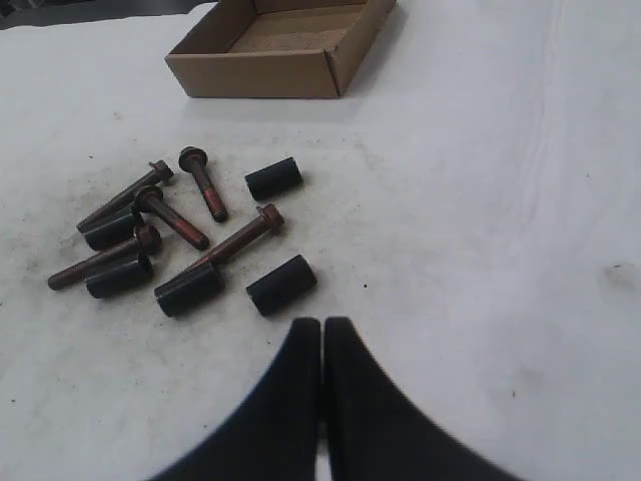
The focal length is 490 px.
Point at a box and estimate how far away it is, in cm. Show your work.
Location: (294, 30)
Opposite edges: (174, 49), (369, 49)
Span in pixels = 369 − 174 = 195 px
Real span ≈ 17.0 cm
Depth = focal length × real span ÷ span in pixels = 490 × 17.0 ÷ 195 = 42.7 cm
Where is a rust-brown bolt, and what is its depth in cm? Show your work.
Location: (145, 239)
Opposite edges: (50, 276), (160, 234)
Span in pixels = √((160 − 50)² + (276 − 234)²) = 118 px
Real span ≈ 7.7 cm
Depth = focal length × real span ÷ span in pixels = 490 × 7.7 ÷ 118 = 32.0 cm
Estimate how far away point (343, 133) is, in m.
0.347
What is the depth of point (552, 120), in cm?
29.7
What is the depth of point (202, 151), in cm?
36.1
